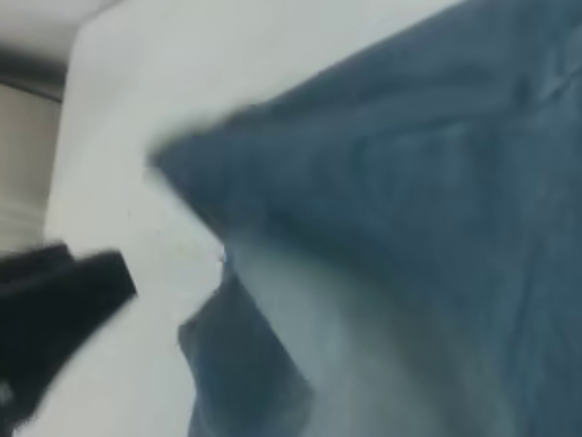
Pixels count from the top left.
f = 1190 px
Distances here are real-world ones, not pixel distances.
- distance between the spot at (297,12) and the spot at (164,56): 184 mm
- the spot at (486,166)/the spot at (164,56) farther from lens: the spot at (164,56)
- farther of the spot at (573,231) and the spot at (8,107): the spot at (8,107)
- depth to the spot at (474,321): 363 mm
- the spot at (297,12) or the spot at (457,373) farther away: the spot at (297,12)
